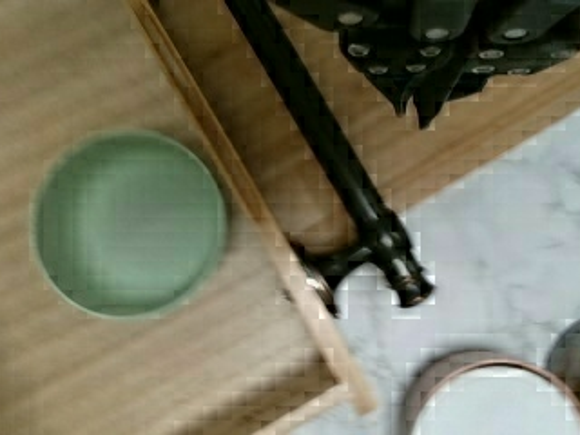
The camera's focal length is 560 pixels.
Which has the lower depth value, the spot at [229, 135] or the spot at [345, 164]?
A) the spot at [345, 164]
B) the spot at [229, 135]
A) the spot at [345, 164]
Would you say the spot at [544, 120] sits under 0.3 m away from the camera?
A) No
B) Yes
A) No
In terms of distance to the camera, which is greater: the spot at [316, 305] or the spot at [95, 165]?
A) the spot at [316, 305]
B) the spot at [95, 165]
B) the spot at [95, 165]
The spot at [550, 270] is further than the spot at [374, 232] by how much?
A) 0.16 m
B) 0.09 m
B) 0.09 m
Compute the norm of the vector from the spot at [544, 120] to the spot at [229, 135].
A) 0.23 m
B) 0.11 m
A) 0.23 m
